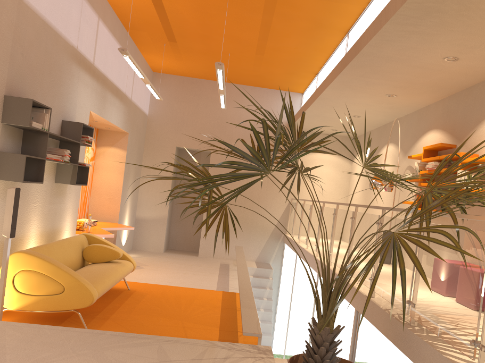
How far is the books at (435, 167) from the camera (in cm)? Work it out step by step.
Endpoints: (426, 166), (446, 167)
Real size ≈ 28.3 cm
Size in the image = √((446 − 426)² + (167 − 166)²) = 20 px
Focal length ≈ 470 px
Depth = focal length × real size ÷ size in the image = 470 × 28.3 ÷ 20 = 665.0 cm
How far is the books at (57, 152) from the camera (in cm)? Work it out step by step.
Endpoints: (47, 150), (70, 153)
Real size ≈ 27.3 cm
Size in the image = √((70 − 47)² + (153 − 150)²) = 23 px
Depth = focal length × real size ÷ size in the image = 470 × 27.3 ÷ 23 = 557.9 cm
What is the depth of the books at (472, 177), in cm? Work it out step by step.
Endpoints: (464, 171), (483, 171)
Real size ≈ 22.2 cm
Size in the image = 483 − 464 = 19 px
Depth = focal length × real size ÷ size in the image = 470 × 22.2 ÷ 19 = 549.2 cm
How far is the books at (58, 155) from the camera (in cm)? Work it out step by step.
Endpoints: (46, 155), (71, 157)
Real size ≈ 28.3 cm
Size in the image = √((71 − 46)² + (157 − 155)²) = 25 px
Depth = focal length × real size ÷ size in the image = 470 × 28.3 ÷ 25 = 532.0 cm
